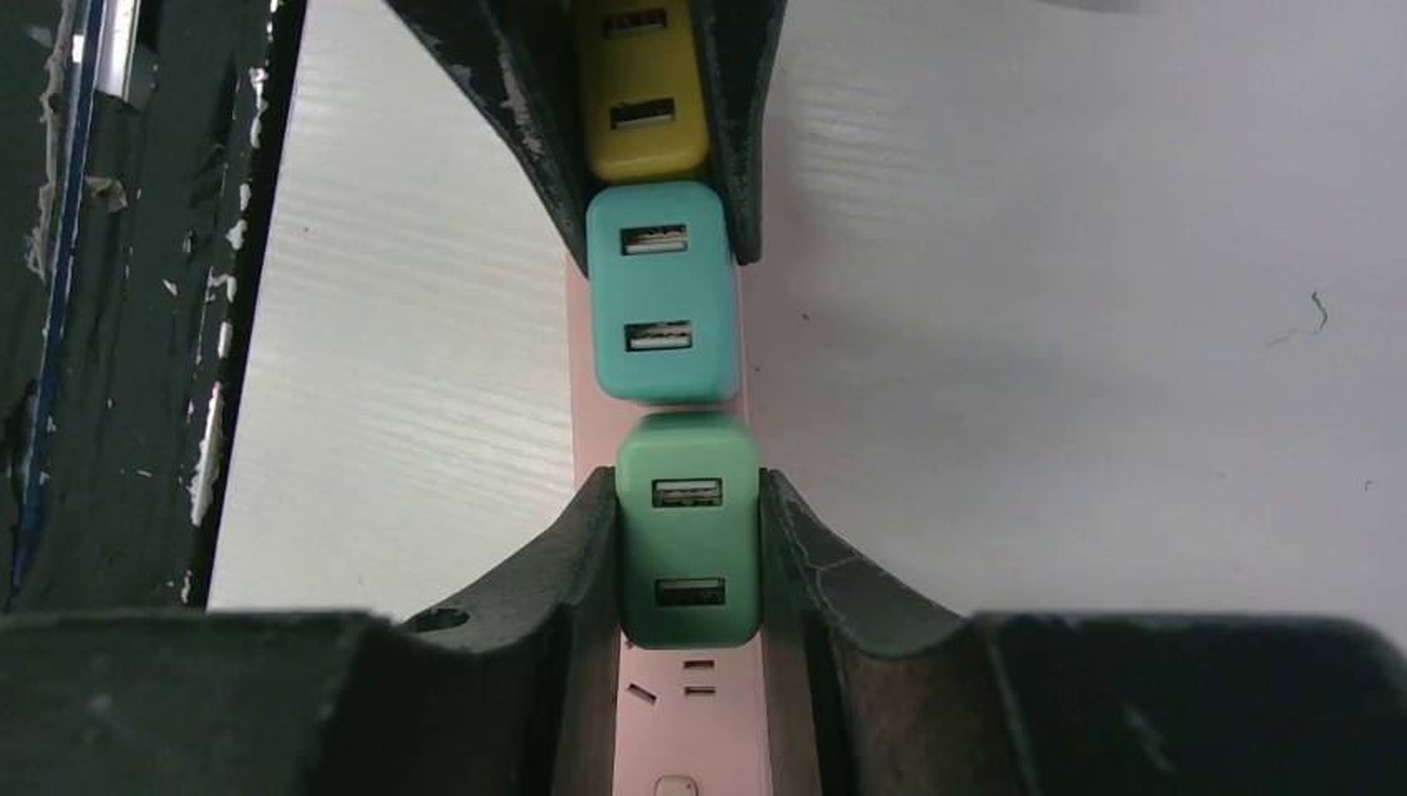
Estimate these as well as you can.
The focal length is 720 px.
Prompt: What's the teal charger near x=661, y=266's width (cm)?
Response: 2.7

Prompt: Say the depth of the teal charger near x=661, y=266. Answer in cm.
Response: 13.2

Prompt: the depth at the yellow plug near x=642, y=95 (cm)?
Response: 13.3

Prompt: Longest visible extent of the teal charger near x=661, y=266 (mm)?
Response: 40

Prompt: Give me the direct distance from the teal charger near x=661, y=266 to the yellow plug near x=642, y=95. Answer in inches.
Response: 1.3

